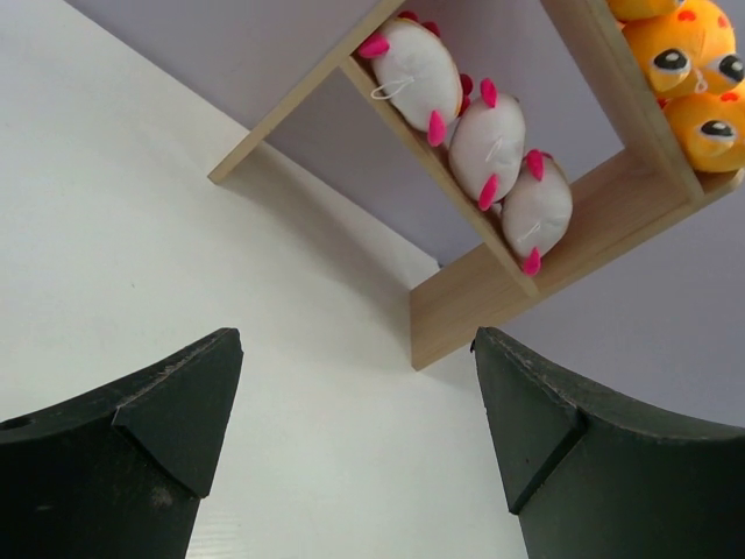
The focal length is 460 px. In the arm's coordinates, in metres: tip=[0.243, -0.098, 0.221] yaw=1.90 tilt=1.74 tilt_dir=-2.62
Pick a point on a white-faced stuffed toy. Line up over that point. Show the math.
White-faced stuffed toy: pixel (537, 210)
Going straight down, the gripper lands at: (46, 548)
Gap right in the picture ≈ 0.235 m
Gap up in the picture ≈ 0.368 m
Picture right, in the arm's axes = (cos(yaw), sin(yaw)) = (cos(1.90), sin(1.90)) = (-0.323, 0.946)
Picture up, in the arm's axes = (-sin(yaw), cos(yaw)) = (-0.946, -0.323)
Move = gap right · picture right + gap up · picture up = 0.235 · (-0.323, 0.946) + 0.368 · (-0.946, -0.323) = (-0.424, 0.103) m
New position = tip + move = (0.243, -0.098) + (-0.424, 0.103) = (-0.181, 0.005) m
Distance to move = √((-0.424)² + 0.103²) = 0.436 m
Already lined up (within 0.02 m)? 0.436 ≥ 0.02, so no
